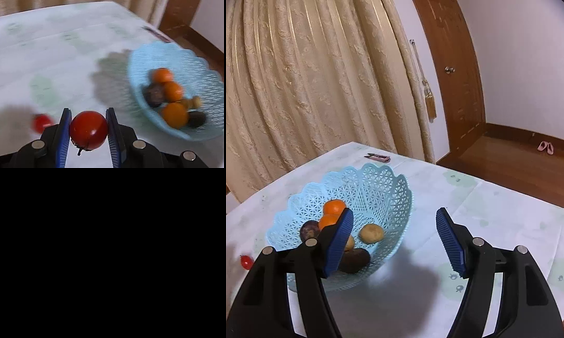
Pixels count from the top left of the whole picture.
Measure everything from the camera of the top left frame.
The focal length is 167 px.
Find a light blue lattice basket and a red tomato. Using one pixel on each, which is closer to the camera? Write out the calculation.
Light blue lattice basket: pixel (209, 76), depth ≈ 27.8 cm
Red tomato: pixel (89, 130), depth ≈ 9.6 cm
Compare the depths: 9.6 < 27.8
Closer to the camera: red tomato
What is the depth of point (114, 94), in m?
0.274
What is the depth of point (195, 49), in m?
1.982
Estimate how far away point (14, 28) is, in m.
0.370
